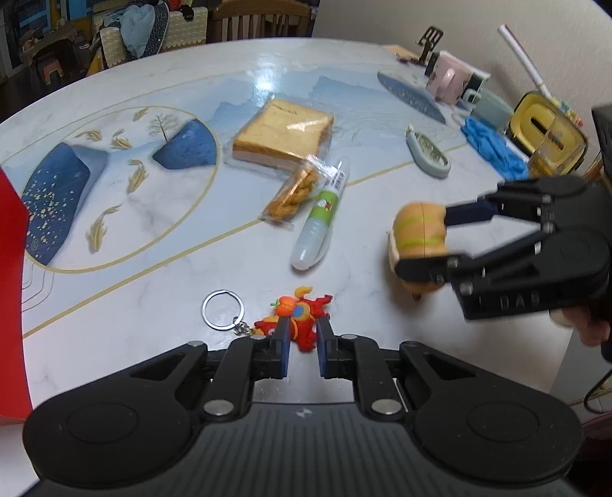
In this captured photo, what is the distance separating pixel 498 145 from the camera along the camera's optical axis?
381 mm

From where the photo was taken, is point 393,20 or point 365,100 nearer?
point 365,100

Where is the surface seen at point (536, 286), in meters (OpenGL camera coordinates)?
(0.102, -0.014, -0.094)

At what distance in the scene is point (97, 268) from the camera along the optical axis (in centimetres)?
18.5

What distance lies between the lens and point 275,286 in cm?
20.8

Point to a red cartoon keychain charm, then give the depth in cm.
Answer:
(302, 317), 17.9 cm

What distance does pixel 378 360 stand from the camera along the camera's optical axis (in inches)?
3.33

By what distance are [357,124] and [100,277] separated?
34.6 centimetres

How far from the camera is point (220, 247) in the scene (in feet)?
0.71

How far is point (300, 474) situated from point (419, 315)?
0.660ft

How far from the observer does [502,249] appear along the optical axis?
12.7 centimetres

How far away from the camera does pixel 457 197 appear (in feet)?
1.03

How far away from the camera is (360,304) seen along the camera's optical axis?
0.21 meters

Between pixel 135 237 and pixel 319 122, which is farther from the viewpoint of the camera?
pixel 319 122

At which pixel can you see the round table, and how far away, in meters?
[160,244], 0.208 meters

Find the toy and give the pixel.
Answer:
(417, 229)

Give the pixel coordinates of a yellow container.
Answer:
[547,133]

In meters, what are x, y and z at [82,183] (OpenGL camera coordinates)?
(-0.228, 0.074, -0.223)

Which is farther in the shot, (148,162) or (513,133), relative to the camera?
(513,133)

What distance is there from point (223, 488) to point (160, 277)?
184 millimetres

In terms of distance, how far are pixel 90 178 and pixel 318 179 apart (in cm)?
23.3
